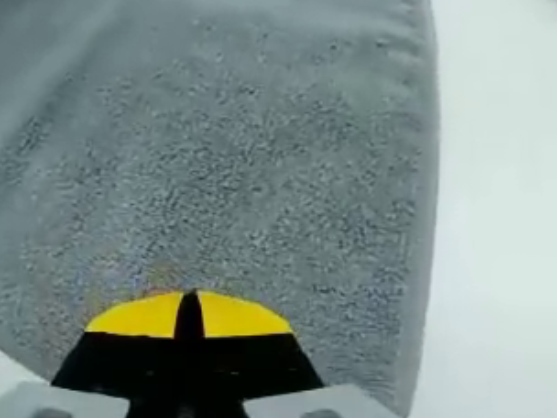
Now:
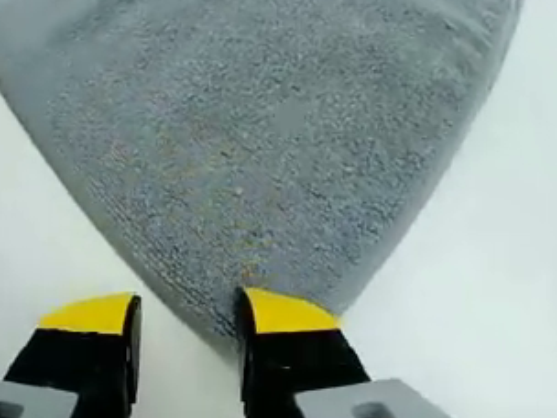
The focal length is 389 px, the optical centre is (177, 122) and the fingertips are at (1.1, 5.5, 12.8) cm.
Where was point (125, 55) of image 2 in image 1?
[54, 218]
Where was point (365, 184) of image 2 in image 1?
[368, 256]
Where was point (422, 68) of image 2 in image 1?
[373, 104]
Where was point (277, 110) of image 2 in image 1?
[247, 222]
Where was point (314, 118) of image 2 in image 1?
[290, 212]
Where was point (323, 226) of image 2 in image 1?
[345, 313]
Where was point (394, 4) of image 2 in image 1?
[318, 42]
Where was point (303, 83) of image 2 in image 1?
[262, 179]
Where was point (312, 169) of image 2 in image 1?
[310, 267]
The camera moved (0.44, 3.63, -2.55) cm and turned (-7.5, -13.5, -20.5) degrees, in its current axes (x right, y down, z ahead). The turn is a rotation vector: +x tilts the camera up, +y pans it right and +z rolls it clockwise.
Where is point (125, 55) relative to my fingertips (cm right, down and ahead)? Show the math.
In image 1: (54, 218)
Lens distortion: small
With the camera's turn undone = (54, 218) rotated by (7.5, 13.5, 20.5) degrees = (134, 133)
Shift in y = 133 − 55 = 78 px
Pixels from centre = 133 − 122 = 11 px
Depth = (focal length × move down − pixels from centre × move ahead) / shift = (389 × 3.63 − 11 × (-2.55)) / 78 = (1412.07 − (-28.05)) / 78 = 1440.12 / 78 = 18.5 cm
Right of the camera = (x − centre x) × depth / focal length = (125 − 177) × 18.5 / 389 = -2.5 cm
Down from the camera = (y − centre y) × depth / focal length = (55 − 122) × 18.5 / 389 = -3.2 cm
Offset = (right, down, depth) − fingertips = (-2.5, -3.2, 18.5) − (1.1, 5.5, 12.8) = (-3.6, -8.7, 5.7) cm
Would closing now pinch that exact spot? no
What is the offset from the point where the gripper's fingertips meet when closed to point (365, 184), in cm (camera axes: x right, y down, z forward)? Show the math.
In image 1: (368, 256)
Lens distortion: too large to triangulate
Depth ≈ 13.9 cm
Right of the camera ≈ 7.4 cm
Down from the camera ≈ 2.4 cm
Offset = (right, down, depth) − fingertips = (7.4, 2.4, 13.9) − (1.1, 5.5, 12.8) = (6.3, -3.1, 1.1) cm
Would closing now pinch that exact spot? no
